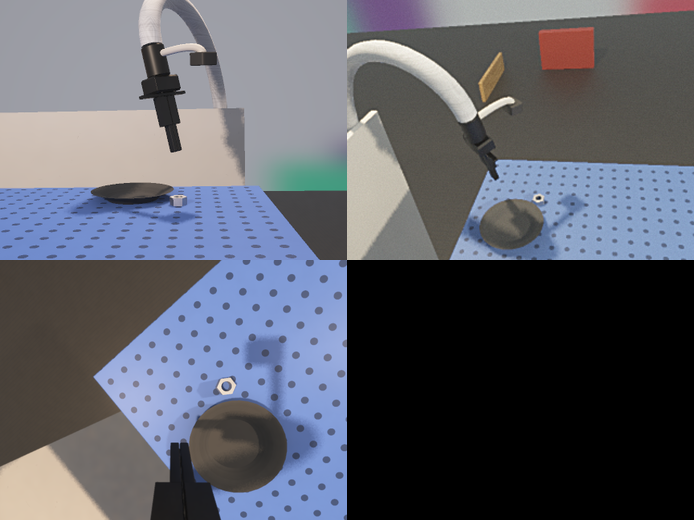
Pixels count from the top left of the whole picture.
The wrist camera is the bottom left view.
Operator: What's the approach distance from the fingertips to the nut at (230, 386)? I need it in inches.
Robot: About 3.0 inches
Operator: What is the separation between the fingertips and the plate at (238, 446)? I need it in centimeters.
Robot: About 12.7 centimeters
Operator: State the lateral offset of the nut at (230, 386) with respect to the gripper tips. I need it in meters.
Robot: Right: 0.086 meters
